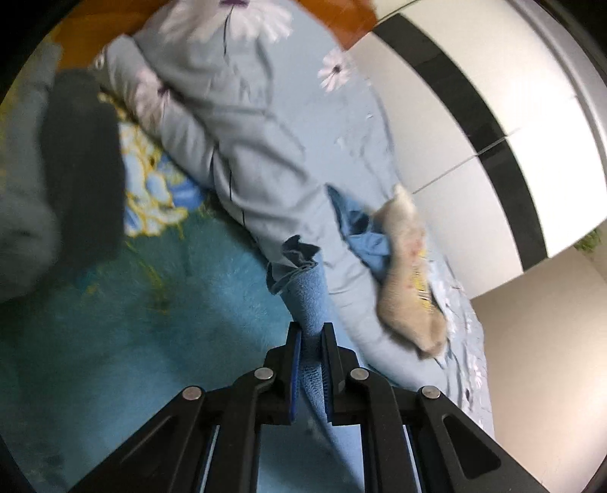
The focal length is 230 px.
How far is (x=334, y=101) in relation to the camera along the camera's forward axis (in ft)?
1.604

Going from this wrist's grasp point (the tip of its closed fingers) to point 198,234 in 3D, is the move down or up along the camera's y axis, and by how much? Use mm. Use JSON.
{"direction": "up", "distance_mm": 71}

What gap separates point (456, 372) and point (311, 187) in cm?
64.3

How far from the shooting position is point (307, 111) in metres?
0.422

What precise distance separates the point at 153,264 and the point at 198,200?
106mm

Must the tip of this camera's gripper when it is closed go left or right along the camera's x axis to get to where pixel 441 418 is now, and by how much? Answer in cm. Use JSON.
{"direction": "right", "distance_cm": 3.8}

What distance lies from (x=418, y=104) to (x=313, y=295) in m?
1.473

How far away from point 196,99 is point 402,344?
1.608 feet

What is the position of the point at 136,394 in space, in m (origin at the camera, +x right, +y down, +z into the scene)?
(-0.141, 0.107, 0.131)

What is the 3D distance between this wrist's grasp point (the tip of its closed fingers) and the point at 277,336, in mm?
146

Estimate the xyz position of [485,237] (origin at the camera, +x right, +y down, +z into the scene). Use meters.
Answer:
(1.229, -0.196, 1.252)

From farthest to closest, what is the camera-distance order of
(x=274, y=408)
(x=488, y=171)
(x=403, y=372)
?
(x=488, y=171) > (x=403, y=372) > (x=274, y=408)

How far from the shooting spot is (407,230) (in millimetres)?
408

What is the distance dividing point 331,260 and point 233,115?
22.8 cm

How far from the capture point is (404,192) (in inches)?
18.17

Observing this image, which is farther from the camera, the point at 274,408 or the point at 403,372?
the point at 403,372

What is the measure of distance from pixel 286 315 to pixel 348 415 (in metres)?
0.230

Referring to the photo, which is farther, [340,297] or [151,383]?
[340,297]

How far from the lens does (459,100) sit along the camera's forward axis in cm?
221.9

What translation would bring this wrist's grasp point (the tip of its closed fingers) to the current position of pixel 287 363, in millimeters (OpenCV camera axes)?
(-7, 0, -52)

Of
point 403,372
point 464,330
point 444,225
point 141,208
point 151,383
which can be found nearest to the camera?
point 151,383

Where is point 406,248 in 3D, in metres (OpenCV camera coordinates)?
(0.178, -0.030, 0.389)

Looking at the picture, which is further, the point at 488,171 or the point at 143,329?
the point at 488,171

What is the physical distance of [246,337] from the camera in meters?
0.234

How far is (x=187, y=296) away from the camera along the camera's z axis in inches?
8.19

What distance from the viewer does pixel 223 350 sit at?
21.0 centimetres

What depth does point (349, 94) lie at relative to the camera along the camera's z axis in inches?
20.70
